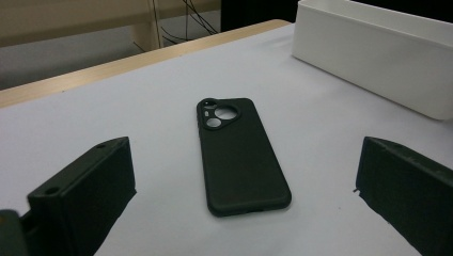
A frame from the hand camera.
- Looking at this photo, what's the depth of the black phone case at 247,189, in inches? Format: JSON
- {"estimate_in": 8.5}
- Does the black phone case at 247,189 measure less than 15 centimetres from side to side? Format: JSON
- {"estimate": true}
